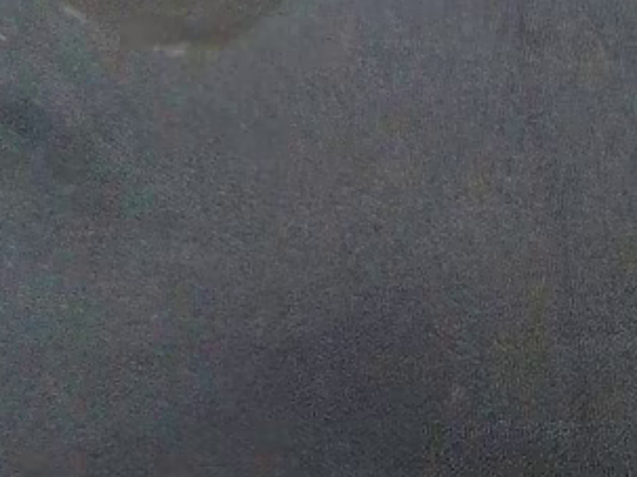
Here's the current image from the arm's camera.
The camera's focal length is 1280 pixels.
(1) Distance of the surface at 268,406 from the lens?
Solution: 21.3 centimetres
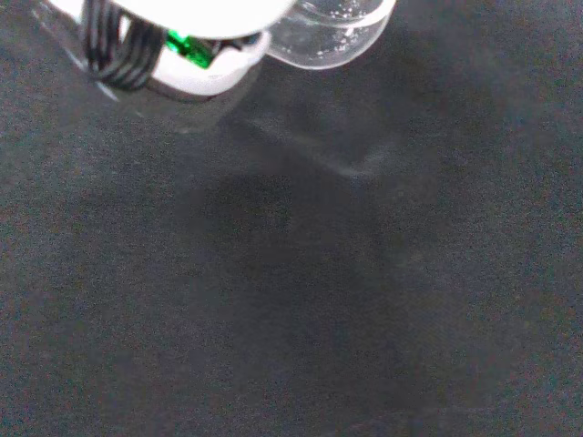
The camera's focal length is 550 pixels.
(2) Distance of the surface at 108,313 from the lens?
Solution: 13.6 centimetres
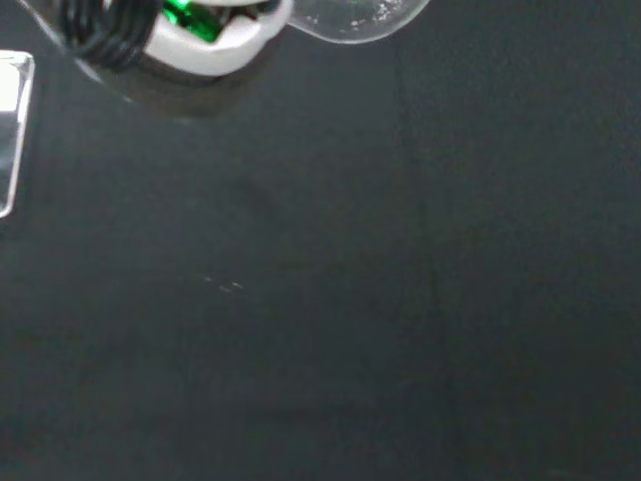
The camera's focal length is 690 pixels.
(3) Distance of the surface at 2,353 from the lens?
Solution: 31.7 centimetres
